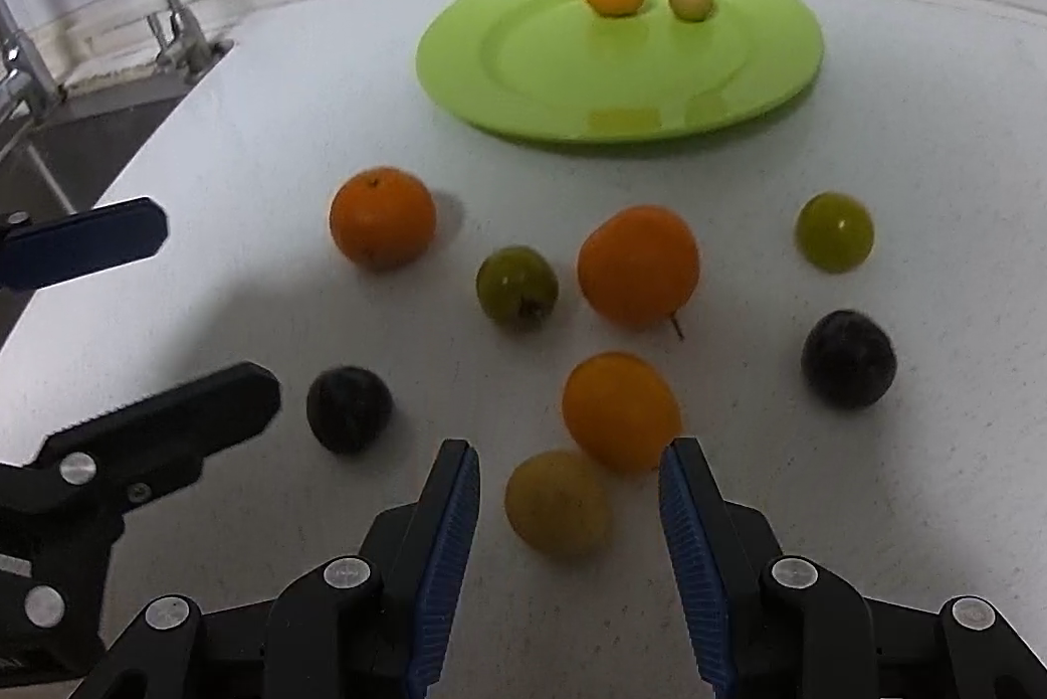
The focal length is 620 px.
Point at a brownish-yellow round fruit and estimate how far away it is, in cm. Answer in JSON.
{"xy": [557, 499], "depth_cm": 15.1}
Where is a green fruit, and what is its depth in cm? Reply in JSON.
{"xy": [836, 235], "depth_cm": 20.3}
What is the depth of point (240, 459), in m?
0.19
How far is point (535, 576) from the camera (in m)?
0.16
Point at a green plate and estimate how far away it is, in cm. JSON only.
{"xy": [517, 58], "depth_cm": 32.7}
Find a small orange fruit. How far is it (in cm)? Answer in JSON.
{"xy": [384, 212], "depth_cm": 21.9}
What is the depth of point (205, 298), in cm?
24.3
